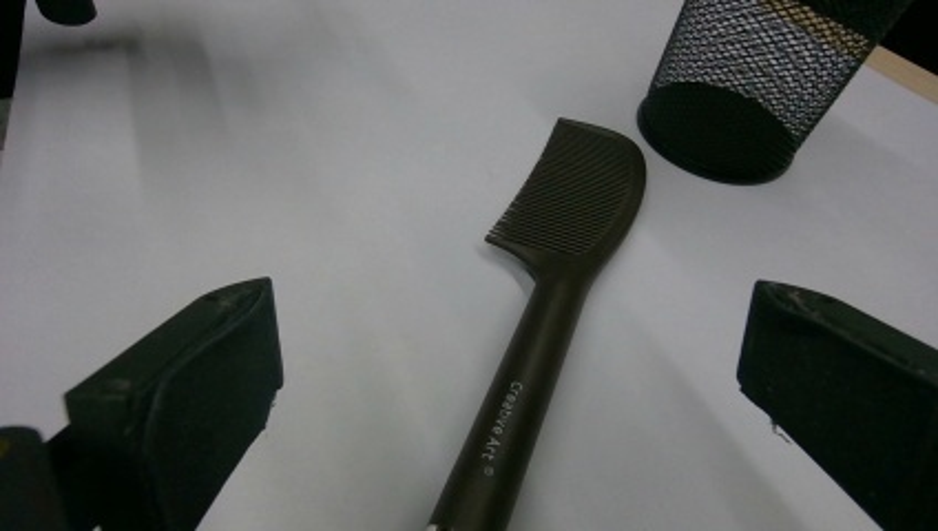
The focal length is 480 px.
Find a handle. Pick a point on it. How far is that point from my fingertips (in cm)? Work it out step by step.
Where the fingertips would meet: pixel (506, 293), depth ≈ 11.2 cm
Handle: pixel (487, 476), depth ≈ 12.4 cm
Ahead = object depth - fingertip depth = 12.4 - 11.2 = 1.2 cm
Right of the fingertips ≈ -0.4 cm
Down from the fingertips ≈ 4.8 cm
Distance = sqrt(ahead^2 + right^2 + down^2) = sqrt(1.2^2 + (-0.4)^2 + 4.8^2) = 5.0 cm
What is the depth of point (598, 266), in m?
0.19
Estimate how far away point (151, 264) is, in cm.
18.5
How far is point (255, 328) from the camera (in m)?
0.08
